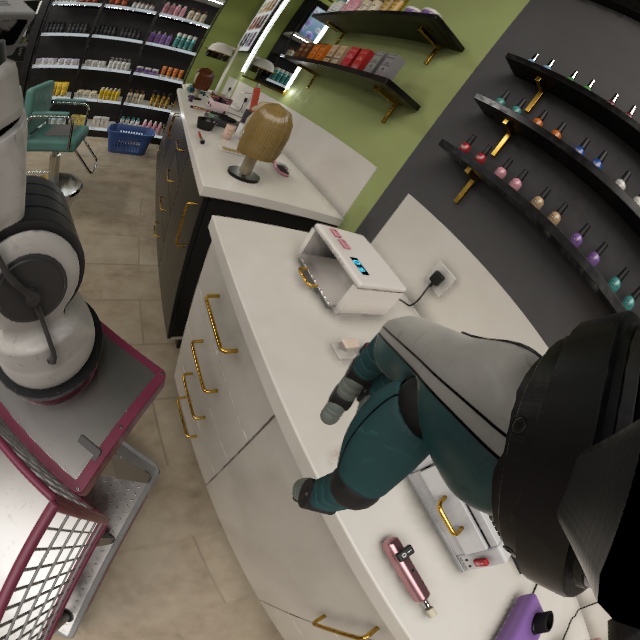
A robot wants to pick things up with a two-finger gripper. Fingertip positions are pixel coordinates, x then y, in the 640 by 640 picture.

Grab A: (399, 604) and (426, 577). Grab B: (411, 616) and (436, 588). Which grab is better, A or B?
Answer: A

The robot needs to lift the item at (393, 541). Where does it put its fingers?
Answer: [[388, 586], [422, 573]]

